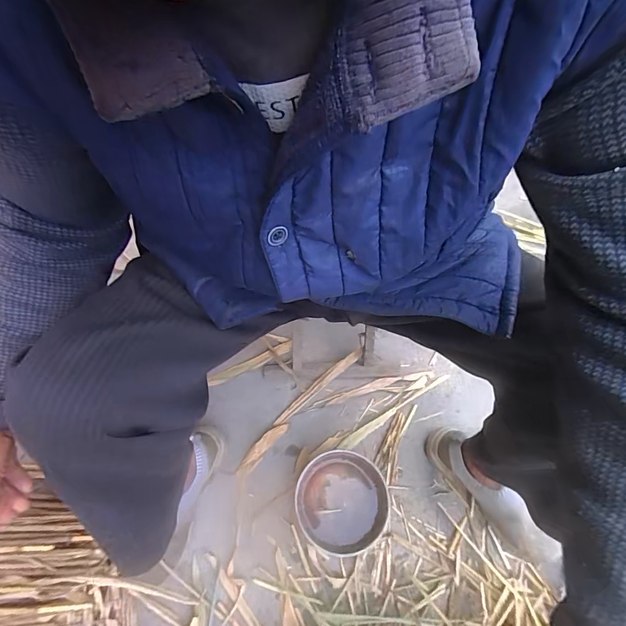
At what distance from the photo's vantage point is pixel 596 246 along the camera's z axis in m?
0.224

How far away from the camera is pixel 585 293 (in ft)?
0.823

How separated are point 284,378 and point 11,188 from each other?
22.89 inches

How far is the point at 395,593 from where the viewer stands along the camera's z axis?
633 millimetres

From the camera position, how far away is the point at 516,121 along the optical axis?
0.180 m

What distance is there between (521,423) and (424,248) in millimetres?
267

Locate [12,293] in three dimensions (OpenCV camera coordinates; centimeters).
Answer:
(-30.4, -2.0, 37.9)

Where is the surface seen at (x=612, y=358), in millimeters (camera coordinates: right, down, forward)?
(195, 29, 244)

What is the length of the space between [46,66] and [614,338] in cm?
36.2

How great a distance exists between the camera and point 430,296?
396mm

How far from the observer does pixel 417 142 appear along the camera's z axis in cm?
21.6

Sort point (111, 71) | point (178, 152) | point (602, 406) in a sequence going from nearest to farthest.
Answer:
point (111, 71)
point (178, 152)
point (602, 406)

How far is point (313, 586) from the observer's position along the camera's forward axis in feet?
2.130

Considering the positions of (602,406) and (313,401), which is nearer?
(602,406)

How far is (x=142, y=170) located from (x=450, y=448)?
0.669 meters

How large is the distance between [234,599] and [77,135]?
0.715m

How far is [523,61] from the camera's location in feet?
0.539

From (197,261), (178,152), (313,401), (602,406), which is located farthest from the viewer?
(313,401)

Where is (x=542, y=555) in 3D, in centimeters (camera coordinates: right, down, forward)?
(40.3, 42.6, 65.9)

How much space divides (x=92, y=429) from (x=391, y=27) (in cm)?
34.9

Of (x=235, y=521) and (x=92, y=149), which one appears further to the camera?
(x=235, y=521)

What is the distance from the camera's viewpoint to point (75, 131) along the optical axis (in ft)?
0.719
